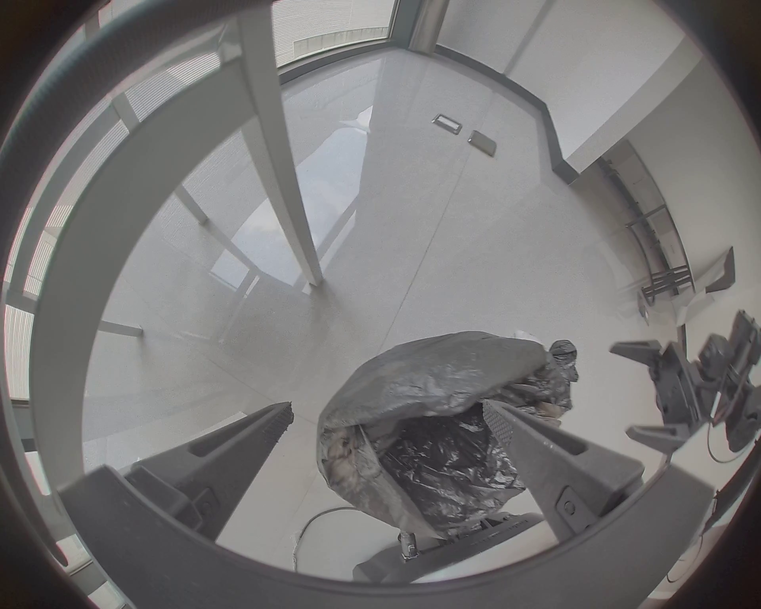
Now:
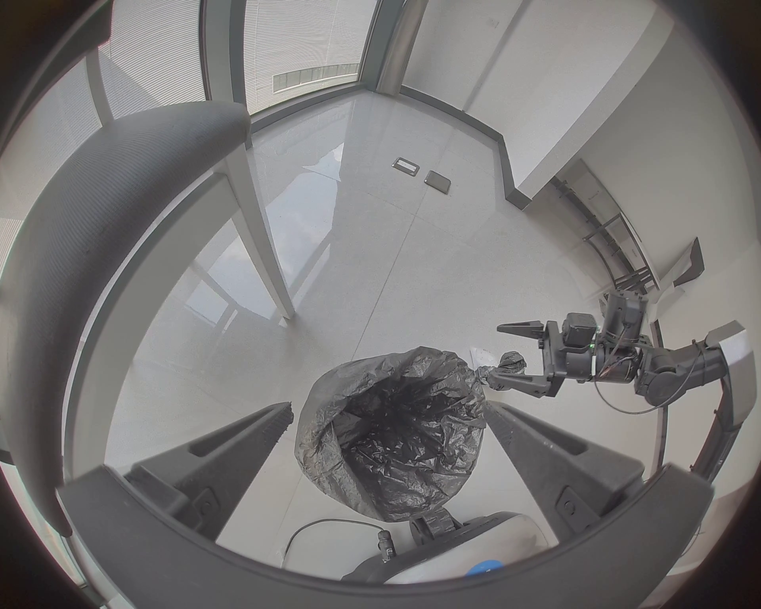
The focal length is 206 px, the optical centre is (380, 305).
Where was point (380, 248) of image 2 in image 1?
[424, 208]
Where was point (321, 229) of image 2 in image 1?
[353, 182]
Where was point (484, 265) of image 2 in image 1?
[534, 239]
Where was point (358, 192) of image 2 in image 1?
[395, 144]
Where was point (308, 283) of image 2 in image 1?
[338, 244]
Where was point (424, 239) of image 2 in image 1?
[472, 203]
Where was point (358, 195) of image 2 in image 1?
[396, 148]
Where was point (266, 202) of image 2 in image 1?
[288, 151]
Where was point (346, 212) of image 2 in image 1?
[383, 165]
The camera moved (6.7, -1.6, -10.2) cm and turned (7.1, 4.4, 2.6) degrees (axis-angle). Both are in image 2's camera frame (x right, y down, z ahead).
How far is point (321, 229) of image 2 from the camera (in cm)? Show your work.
Match in image 1: (353, 182)
Lens distortion: too large to triangulate
Depth ≈ 63.5 cm
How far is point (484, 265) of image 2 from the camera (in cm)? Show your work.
Match in image 1: (534, 239)
Lens distortion: too large to triangulate
Depth ≈ 76.8 cm
